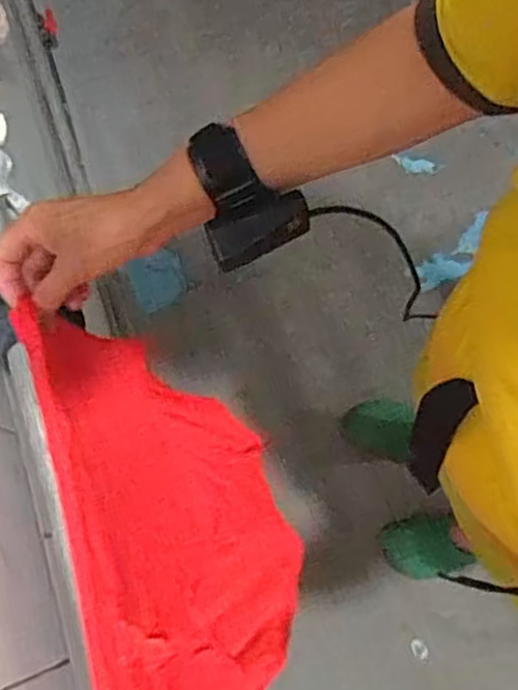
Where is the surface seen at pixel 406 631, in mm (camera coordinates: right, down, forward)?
(247, 476, 1256)

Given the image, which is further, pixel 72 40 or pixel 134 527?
pixel 72 40

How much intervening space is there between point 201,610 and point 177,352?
0.843 metres

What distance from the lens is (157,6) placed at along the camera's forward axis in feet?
5.210

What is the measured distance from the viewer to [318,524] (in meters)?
1.315

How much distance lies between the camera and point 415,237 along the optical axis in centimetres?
148.4

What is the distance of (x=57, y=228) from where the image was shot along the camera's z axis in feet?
1.551

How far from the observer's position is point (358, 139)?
1.487ft

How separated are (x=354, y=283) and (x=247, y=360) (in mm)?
267

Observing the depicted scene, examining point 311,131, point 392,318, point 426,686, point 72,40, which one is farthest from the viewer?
point 72,40

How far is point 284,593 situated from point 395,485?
0.694 meters

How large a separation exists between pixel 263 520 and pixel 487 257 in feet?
1.212

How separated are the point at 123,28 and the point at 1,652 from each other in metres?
1.457

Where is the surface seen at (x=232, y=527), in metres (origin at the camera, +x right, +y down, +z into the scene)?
(-0.025, 0.164, 0.660)

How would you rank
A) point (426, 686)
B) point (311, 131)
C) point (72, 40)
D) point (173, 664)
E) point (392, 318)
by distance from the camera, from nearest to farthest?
point (311, 131) < point (173, 664) < point (426, 686) < point (392, 318) < point (72, 40)

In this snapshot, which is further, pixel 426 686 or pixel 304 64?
pixel 304 64

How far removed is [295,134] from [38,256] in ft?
0.695

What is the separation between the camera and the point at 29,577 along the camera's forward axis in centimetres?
58.5

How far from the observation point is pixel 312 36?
1623 mm

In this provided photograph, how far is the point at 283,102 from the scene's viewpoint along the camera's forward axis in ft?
1.466

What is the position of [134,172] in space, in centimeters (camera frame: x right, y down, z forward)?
(-29.6, -41.1, 158.8)

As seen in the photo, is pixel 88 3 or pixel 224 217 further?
pixel 88 3

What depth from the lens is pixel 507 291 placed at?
38.4 cm
